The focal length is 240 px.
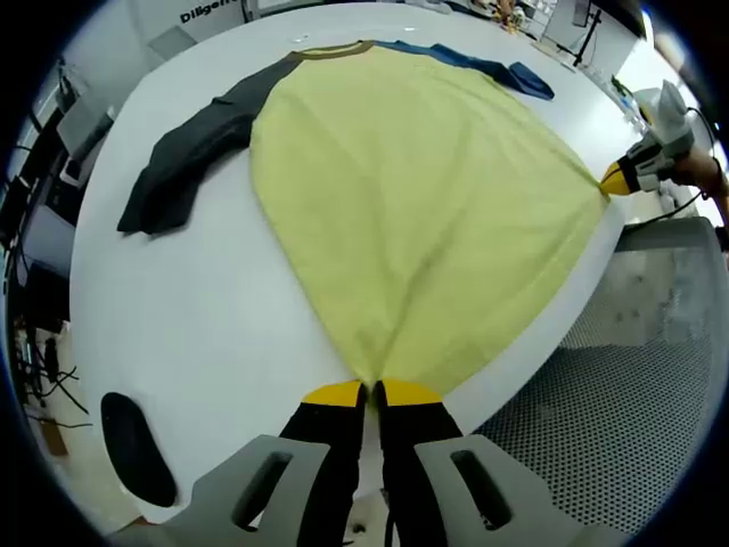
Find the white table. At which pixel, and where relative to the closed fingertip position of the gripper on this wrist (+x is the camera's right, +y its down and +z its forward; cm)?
(183, 298), offset (-12.5, -3.4, 0.5)

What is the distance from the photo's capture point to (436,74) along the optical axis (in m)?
0.228

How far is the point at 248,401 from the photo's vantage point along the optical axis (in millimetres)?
114

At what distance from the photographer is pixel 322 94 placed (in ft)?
0.638

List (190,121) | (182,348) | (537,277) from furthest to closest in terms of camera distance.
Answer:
(190,121) → (537,277) → (182,348)

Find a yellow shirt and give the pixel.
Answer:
(422,193)

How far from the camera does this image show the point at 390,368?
12.5cm

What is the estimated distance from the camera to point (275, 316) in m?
0.131

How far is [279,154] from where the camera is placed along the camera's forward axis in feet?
0.543

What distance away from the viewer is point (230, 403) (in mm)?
112

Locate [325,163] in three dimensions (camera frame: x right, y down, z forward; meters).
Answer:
(-0.033, -0.082, 0.165)

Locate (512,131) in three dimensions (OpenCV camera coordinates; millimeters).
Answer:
(158, -157, 199)

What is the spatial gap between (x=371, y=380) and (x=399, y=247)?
7.9cm

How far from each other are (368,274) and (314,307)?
3.6cm

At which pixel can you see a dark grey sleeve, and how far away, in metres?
[188,154], 0.157 metres

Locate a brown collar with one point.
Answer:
(332, 49)

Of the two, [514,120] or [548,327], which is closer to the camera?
[548,327]

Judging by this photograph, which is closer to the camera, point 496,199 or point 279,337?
point 279,337

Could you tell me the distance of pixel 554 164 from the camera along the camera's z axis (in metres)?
0.190

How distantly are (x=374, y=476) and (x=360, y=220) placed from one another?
0.520ft

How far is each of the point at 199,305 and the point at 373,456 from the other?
0.141 metres

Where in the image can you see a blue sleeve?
(480, 66)
